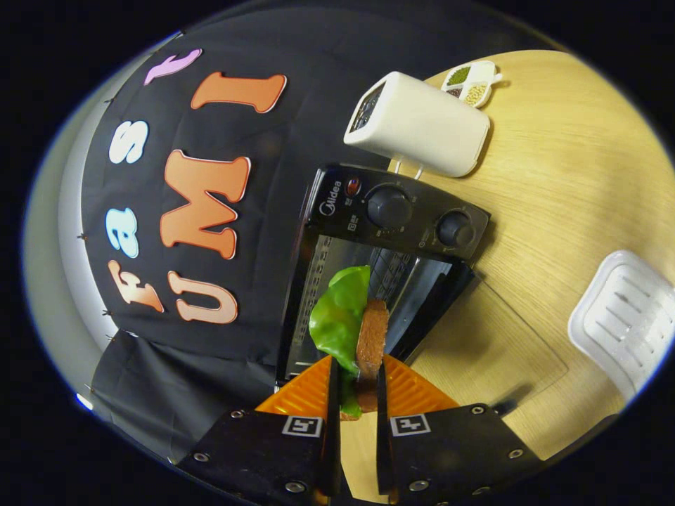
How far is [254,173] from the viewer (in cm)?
59.4

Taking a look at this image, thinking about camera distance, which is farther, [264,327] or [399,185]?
[264,327]

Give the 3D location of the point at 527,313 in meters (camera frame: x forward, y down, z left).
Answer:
(0.152, 0.063, -0.175)

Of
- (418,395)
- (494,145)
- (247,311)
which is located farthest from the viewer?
(247,311)

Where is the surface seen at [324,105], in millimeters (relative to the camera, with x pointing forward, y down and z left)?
(512, -471, 45)

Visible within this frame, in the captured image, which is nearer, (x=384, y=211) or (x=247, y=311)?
(x=384, y=211)

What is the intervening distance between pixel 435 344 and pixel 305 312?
0.575 feet

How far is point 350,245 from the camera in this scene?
199 millimetres

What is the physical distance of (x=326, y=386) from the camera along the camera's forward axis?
0.10m

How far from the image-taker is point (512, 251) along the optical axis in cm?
18.9

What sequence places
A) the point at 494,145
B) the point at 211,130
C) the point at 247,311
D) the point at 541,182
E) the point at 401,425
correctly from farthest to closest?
the point at 247,311 → the point at 211,130 → the point at 494,145 → the point at 541,182 → the point at 401,425

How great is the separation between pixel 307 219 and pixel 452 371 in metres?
0.25

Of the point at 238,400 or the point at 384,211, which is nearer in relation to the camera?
the point at 384,211

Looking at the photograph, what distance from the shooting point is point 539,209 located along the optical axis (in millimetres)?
160

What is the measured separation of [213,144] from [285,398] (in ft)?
2.35

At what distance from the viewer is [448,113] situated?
0.642 feet

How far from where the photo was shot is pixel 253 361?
1.01 metres

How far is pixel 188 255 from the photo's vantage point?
69.8cm

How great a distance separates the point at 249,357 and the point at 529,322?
1189 millimetres

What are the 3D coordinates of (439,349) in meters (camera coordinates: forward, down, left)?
(0.247, 0.140, -0.128)

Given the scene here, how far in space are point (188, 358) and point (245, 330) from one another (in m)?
0.47

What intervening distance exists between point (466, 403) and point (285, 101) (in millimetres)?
803

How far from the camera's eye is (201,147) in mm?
529
